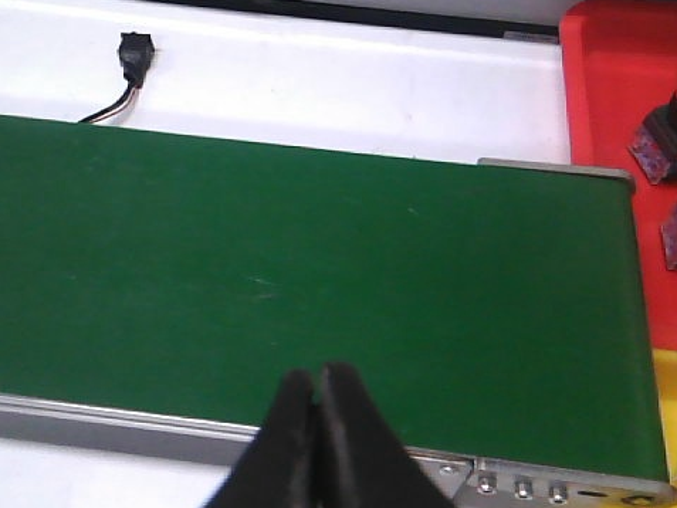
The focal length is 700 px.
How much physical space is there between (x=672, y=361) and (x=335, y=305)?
0.169m

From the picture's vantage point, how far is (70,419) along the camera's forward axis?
29.2 cm

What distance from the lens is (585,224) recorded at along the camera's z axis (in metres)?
0.342

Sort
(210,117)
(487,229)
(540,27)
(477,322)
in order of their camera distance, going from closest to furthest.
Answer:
(477,322) → (487,229) → (210,117) → (540,27)

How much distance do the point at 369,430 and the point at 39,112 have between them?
432mm

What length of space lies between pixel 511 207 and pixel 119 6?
336 mm

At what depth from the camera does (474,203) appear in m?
0.346

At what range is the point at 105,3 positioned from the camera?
510mm

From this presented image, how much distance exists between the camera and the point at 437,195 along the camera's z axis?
0.348 meters

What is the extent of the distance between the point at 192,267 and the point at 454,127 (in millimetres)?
218

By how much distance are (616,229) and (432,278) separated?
9.4cm

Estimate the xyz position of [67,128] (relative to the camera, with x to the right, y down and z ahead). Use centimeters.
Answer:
(-14.2, -6.6, 36.0)

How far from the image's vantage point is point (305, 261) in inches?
12.87

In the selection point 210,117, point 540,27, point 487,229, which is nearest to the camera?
point 487,229

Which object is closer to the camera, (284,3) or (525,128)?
(525,128)

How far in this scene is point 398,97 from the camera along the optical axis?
472mm

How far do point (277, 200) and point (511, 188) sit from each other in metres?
0.117

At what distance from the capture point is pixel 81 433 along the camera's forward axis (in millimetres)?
322

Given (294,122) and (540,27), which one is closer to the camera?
(294,122)

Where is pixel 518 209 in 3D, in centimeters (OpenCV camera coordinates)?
(8.8, -2.2, 34.5)

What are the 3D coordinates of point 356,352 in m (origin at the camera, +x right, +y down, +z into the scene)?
(0.008, 0.043, 0.306)

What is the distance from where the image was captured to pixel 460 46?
0.498 metres

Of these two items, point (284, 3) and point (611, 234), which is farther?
point (284, 3)
